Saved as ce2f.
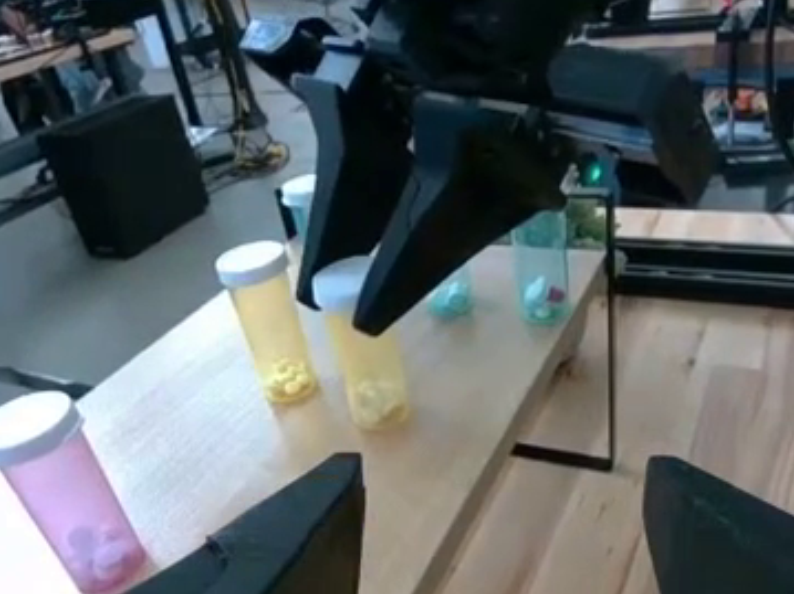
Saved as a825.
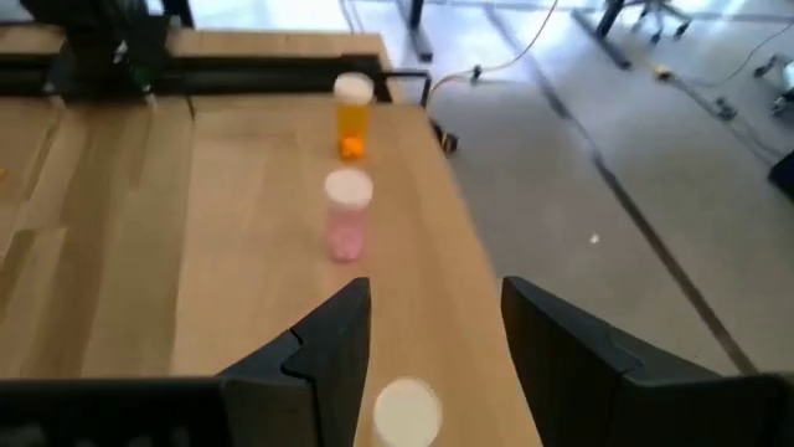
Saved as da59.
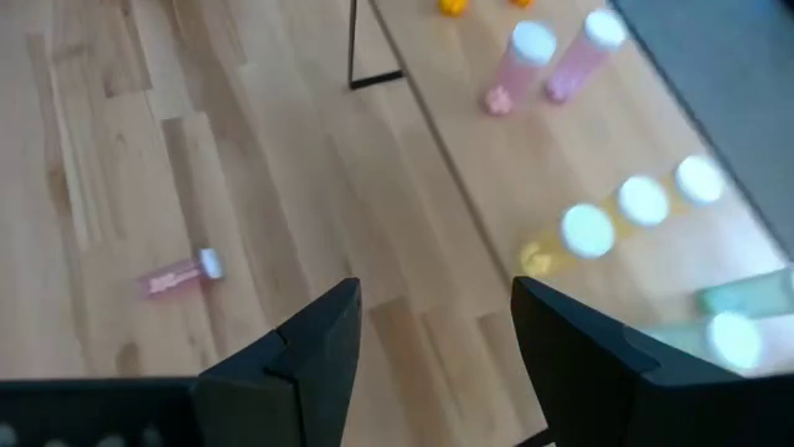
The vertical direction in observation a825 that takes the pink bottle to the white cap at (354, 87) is up.
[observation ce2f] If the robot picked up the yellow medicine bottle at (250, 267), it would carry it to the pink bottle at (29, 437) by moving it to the left in the frame.
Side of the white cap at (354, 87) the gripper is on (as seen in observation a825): right
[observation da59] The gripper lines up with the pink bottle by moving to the right.
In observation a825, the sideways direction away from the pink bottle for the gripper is right.
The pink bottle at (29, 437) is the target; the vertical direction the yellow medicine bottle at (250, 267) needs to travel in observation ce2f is down.
